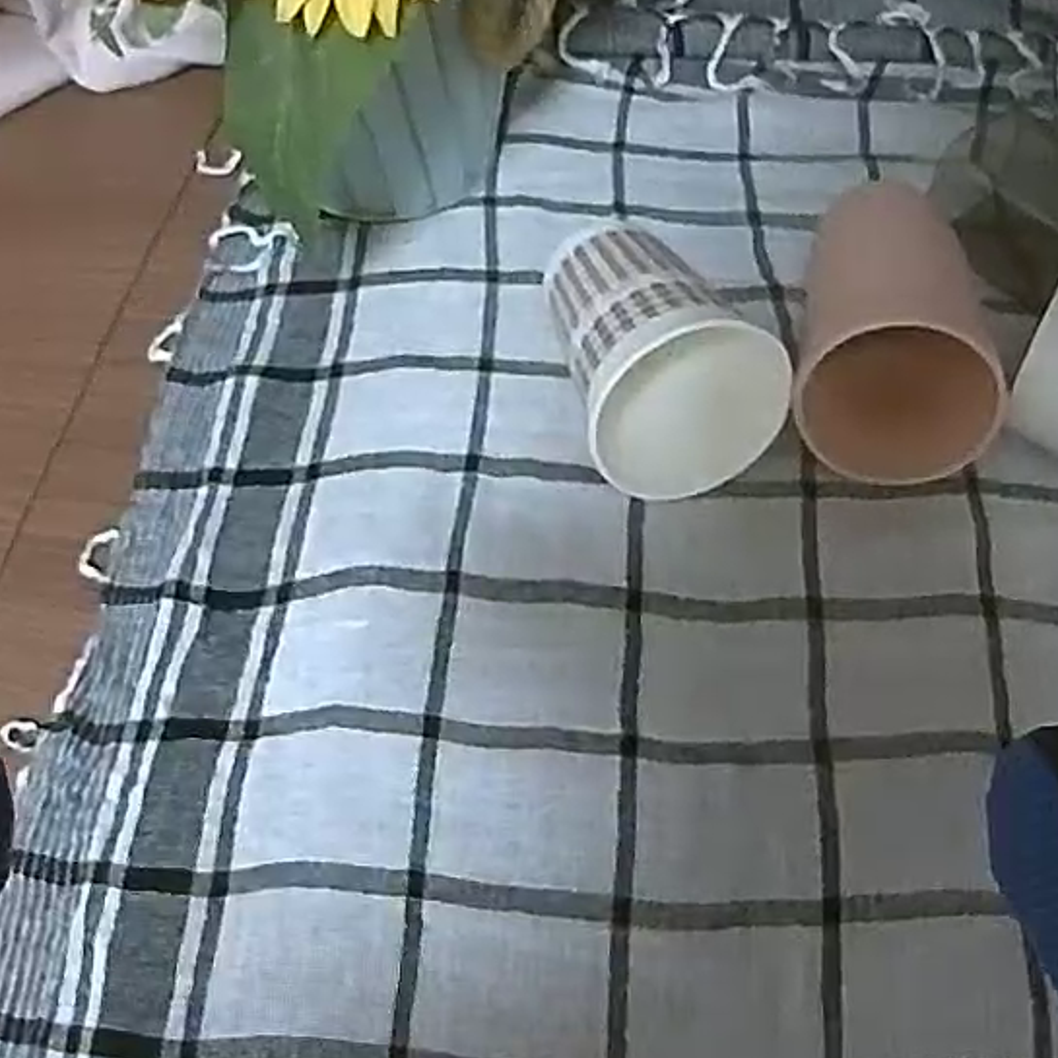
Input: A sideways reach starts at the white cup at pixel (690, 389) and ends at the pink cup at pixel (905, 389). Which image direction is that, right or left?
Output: right
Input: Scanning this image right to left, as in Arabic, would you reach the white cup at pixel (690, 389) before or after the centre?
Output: before
